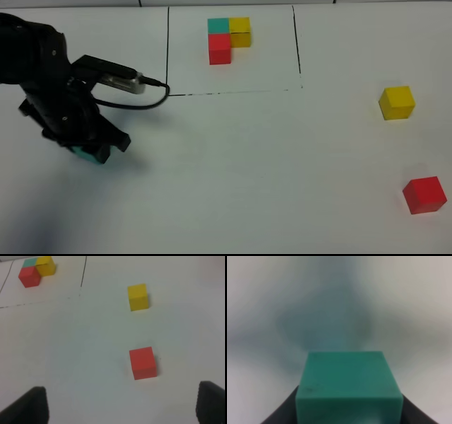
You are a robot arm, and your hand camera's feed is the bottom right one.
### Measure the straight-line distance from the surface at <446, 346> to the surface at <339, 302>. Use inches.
2.7 in

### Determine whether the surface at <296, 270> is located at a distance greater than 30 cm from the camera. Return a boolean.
false

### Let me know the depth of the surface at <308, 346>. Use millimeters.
130 mm

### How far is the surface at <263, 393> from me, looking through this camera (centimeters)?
14.3 cm

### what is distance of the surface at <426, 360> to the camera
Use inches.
5.2 in

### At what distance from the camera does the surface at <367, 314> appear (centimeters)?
12.1 cm

